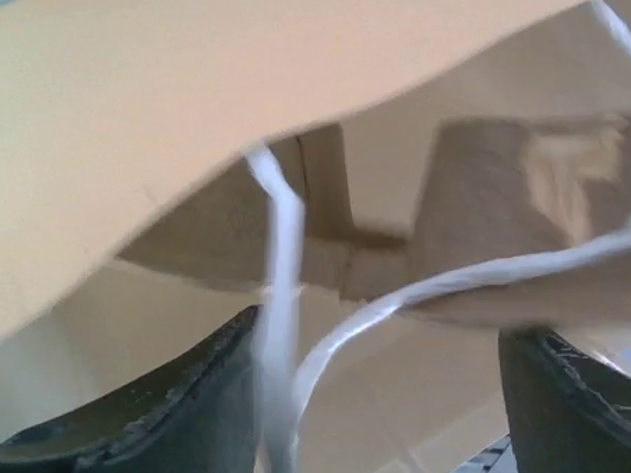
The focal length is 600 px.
1. Quick one: depth of the spot at pixel 217,367, in centimeters?
around 10.6 cm
2. distance from camera to the spot at pixel 115,452, in centimeters?
around 6.9 cm
3. Work out how far the spot at pixel 510,345 is from the camera's viewpoint. Measure in centimeters.
around 11.7 cm
4. Guess how far the spot at pixel 39,443 is from the lens. Measure in centimeters.
around 7.5 cm
